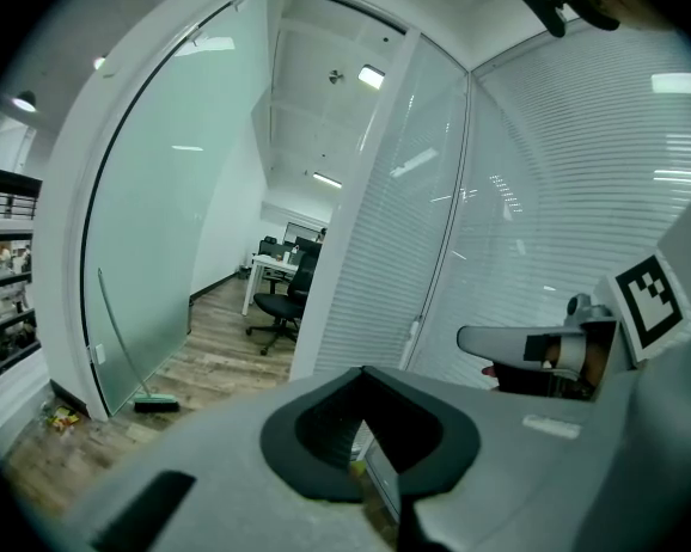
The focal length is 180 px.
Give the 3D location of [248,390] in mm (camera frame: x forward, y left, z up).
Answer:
(1078, 706, -809)

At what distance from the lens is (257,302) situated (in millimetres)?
1753

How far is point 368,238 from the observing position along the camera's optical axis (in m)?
0.597

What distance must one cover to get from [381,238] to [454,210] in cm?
36.5

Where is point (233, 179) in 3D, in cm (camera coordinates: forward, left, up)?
(246.7, 179.7, 154.1)

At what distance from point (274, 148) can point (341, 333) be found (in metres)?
5.054

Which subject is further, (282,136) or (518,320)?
(282,136)

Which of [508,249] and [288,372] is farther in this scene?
[288,372]

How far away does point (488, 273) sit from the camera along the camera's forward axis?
51.5 centimetres

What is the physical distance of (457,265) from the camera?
62.9 cm

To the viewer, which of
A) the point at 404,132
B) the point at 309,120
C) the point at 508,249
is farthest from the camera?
the point at 309,120

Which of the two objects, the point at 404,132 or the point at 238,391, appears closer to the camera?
the point at 404,132

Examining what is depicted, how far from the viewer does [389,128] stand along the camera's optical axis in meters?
0.559

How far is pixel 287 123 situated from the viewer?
3.009 m

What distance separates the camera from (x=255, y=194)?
3.744 m

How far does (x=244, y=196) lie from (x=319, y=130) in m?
1.983

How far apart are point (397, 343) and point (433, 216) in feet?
1.771

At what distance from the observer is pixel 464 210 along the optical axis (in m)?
0.640

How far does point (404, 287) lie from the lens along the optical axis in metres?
0.668

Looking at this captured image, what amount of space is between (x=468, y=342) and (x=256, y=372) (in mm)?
1631

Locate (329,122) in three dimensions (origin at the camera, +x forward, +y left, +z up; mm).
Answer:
(2789, 333, 2867)

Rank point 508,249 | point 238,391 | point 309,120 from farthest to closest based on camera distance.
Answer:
point 309,120, point 238,391, point 508,249

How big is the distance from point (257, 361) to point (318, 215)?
4224 mm
